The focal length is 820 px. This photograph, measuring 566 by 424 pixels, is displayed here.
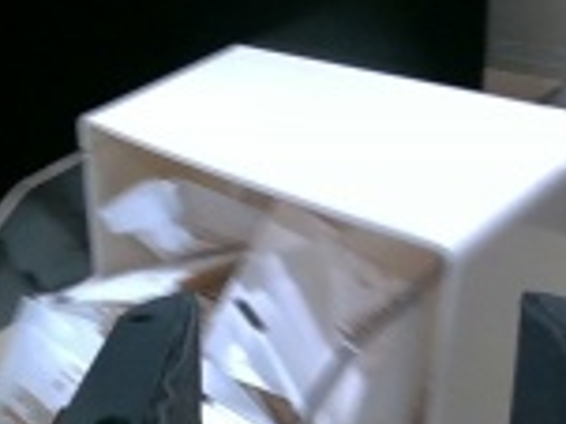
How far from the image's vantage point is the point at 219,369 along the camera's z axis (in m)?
0.20

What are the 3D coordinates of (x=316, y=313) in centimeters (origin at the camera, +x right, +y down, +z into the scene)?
(0.8, 2.4, 19.3)

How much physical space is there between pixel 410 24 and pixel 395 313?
1183 millimetres

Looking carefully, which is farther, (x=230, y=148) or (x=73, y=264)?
(x=73, y=264)

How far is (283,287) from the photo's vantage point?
193 mm

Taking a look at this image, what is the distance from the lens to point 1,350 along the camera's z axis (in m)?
0.25

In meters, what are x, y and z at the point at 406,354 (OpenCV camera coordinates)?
(0.025, 0.029, 0.163)

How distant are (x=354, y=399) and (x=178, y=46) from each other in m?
0.86

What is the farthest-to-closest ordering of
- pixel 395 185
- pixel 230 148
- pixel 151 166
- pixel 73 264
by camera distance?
pixel 73 264
pixel 151 166
pixel 230 148
pixel 395 185

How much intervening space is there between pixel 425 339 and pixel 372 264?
47 millimetres

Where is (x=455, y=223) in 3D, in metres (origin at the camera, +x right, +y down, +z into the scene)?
(0.035, 0.003, 0.166)

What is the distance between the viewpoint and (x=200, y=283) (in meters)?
0.23

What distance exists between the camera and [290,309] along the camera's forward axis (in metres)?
0.19

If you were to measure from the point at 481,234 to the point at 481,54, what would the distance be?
4.487 ft

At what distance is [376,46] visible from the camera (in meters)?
1.24

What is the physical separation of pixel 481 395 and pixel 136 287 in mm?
99

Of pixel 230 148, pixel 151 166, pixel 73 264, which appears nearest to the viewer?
pixel 230 148

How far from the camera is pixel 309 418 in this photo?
5.82 inches

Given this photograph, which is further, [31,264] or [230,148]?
[31,264]

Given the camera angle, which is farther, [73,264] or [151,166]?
[73,264]

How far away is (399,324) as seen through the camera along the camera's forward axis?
159 millimetres

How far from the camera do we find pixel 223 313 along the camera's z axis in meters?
0.20
